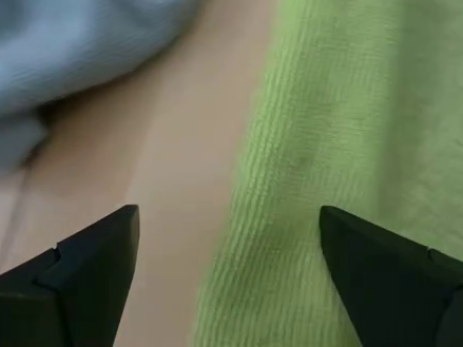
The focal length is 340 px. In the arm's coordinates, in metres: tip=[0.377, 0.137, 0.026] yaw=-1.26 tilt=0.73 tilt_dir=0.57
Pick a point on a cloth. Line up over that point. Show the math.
Cloth: pixel (354, 126)
Going straight down, the gripper lands at: (230, 220)
Error right in the picture ≈ 0.044 m
Error up in the picture ≈ 0.031 m
Picture right, in the arm's axes = (cos(yaw), sin(yaw)) = (cos(-1.26), sin(-1.26)) = (0.306, -0.952)
Picture up, in the arm's axes = (-sin(yaw), cos(yaw)) = (0.952, 0.306)
Move = error right × picture right + error up × picture up = 0.044 × (0.306, -0.952) + 0.031 × (0.952, 0.306) = (0.043, -0.032) m
Goal = tip + move = (0.377, 0.137) + (0.043, -0.032) = (0.420, 0.105) m
Length of the move = √(0.043² + (-0.032)²) = 0.054 m
Lined up before moving (within 0.02 m)? 0.054 ≥ 0.02, so no
